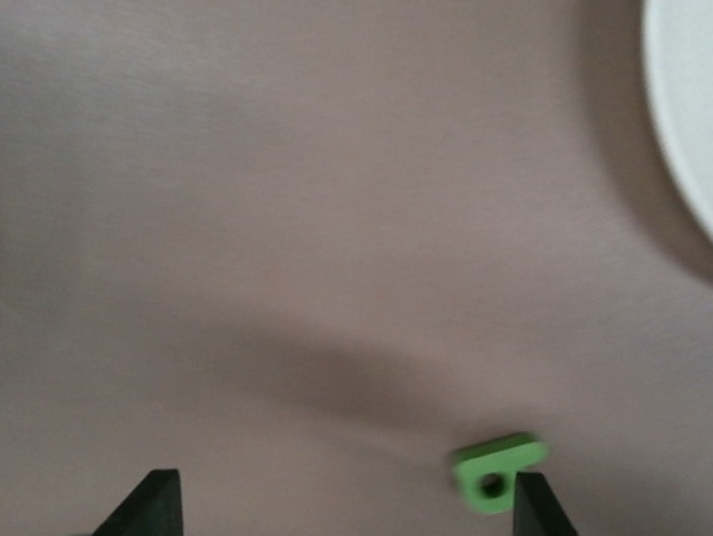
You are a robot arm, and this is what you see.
(1) Depth to the spot at 28,257, please. (in millimetres) Reply in plain English.
Solution: About 205 mm.
(2) Depth to the spot at 220,155, please. (in millimetres) Reply in plain English.
Solution: About 197 mm.
(3) Depth to the spot at 688,280, please. (in millimetres) Reply in plain English.
Solution: About 194 mm.
(4) Depth to the spot at 86,63, please. (in millimetres) Reply in plain English.
Solution: About 195 mm.
(5) Depth to the spot at 434,206, please. (in millimetres) Reply in plain English.
Solution: About 195 mm.
(6) Depth to the spot at 15,460, please. (in millimetres) Reply in plain English.
Solution: About 217 mm.
(7) Quick sanity check: the spot at 536,214 more than 270 mm out from the camera?
Solution: no
(8) Estimate, in the real 3D scene, the distance from the spot at 86,63 to the spot at 28,257. (in millimetres) Reply in plain English.
Solution: ~71 mm
